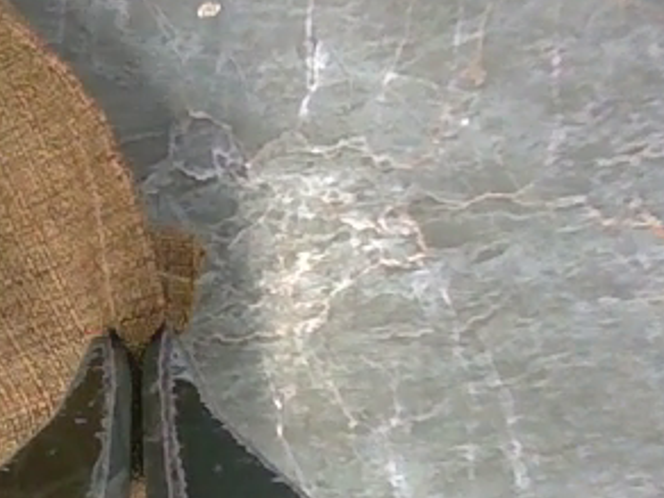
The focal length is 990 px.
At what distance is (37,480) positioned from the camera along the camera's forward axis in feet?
0.284

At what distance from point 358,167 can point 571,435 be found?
2.39 inches

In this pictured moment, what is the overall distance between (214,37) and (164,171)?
0.023 m

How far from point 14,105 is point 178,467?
0.260 ft

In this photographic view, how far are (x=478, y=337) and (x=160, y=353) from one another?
0.209ft

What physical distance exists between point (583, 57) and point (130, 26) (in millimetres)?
74

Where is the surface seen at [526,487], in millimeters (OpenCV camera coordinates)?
(33, 42, 180)

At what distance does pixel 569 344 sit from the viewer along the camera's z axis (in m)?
0.177

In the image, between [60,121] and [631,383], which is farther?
[631,383]

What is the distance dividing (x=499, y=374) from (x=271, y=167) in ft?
0.174

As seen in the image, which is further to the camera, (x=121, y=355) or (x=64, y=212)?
(x=64, y=212)

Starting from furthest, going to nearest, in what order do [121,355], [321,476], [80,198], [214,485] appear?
[321,476] > [80,198] > [121,355] > [214,485]

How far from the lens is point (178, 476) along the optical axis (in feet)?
0.298

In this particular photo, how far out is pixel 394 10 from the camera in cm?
16.2

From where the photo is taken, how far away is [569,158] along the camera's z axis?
0.172 metres

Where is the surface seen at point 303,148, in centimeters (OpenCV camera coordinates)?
(-0.5, -1.6, 16.3)

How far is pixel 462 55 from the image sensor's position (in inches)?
6.50

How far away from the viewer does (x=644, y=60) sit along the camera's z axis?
0.561ft

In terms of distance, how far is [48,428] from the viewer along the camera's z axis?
0.333ft

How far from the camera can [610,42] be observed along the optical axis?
169 mm

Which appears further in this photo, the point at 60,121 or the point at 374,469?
the point at 374,469

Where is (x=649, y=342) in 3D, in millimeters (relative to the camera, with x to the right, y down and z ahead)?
(53, 16, 180)

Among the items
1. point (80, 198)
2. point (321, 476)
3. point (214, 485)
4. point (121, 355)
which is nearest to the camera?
point (214, 485)
